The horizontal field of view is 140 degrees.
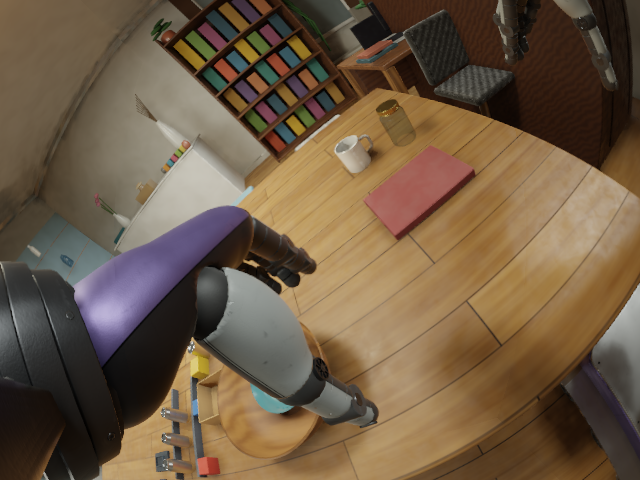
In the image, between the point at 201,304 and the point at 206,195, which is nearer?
the point at 201,304

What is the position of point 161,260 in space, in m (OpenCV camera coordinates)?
(-0.069, 0.009, 0.100)

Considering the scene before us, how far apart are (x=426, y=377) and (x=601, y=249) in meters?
0.405

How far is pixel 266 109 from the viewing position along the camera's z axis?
3.103 m

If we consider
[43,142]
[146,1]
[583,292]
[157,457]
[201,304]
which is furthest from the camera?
[43,142]

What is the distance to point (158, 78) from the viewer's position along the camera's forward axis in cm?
277.4

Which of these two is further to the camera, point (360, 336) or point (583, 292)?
point (360, 336)

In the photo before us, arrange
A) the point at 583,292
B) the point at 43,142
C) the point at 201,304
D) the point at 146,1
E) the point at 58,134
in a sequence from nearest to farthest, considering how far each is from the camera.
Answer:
the point at 201,304
the point at 583,292
the point at 146,1
the point at 43,142
the point at 58,134

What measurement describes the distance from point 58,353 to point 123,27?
4362 millimetres

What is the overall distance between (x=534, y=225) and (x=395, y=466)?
51.1 cm

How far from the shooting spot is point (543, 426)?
1.804 feet

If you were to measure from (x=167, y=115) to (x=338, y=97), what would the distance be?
99.74 inches

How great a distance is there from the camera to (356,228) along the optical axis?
703 millimetres

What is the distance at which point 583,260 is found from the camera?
0.969 feet

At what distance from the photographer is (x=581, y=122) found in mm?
761

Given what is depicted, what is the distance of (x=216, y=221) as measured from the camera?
158mm

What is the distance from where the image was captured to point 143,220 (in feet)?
10.324

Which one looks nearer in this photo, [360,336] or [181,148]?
[360,336]

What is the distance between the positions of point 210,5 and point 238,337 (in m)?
3.493

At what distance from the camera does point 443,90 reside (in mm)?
1286

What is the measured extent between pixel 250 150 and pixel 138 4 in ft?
9.588

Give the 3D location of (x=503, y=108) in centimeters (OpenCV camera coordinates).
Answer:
(123.7, -88.6, 130.9)

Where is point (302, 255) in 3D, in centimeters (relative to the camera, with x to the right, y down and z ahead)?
(-2.1, 1.8, 30.7)
